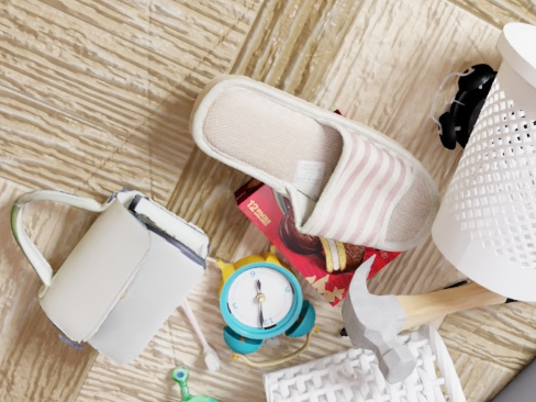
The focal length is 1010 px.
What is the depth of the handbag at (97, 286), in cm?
95.4
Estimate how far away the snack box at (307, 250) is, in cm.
101.8
